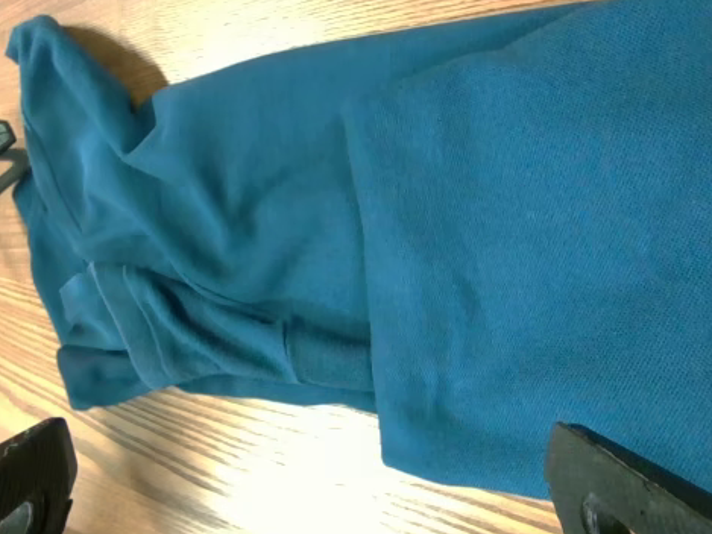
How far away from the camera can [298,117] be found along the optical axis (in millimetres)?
256

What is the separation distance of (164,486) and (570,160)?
33.1 cm

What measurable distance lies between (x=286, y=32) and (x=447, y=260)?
0.521 ft

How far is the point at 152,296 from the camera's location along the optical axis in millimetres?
291

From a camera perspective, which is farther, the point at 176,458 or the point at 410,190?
the point at 176,458

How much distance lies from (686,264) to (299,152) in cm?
17.6

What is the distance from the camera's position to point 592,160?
0.184 metres

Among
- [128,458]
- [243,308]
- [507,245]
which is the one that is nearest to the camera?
[507,245]

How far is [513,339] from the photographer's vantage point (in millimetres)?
209

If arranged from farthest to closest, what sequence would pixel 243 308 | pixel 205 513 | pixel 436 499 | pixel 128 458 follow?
1. pixel 128 458
2. pixel 205 513
3. pixel 243 308
4. pixel 436 499

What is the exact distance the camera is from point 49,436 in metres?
0.082

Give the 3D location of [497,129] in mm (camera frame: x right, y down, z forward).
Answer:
(55, -54, 197)

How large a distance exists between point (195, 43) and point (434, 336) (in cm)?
23.4

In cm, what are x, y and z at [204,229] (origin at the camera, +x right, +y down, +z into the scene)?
(-9.0, -2.2, 28.4)

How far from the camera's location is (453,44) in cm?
21.9

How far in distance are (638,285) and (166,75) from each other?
0.294 metres

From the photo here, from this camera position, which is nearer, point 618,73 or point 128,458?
point 618,73

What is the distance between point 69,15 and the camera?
36.0 cm

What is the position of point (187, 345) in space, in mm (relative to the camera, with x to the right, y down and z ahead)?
(-98, 45, 279)

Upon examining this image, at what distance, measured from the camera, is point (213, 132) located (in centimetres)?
27.2

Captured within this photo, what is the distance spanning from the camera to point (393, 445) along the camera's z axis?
23.3cm

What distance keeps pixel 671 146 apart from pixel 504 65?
6.5 cm

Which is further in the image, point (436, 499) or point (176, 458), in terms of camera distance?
point (176, 458)
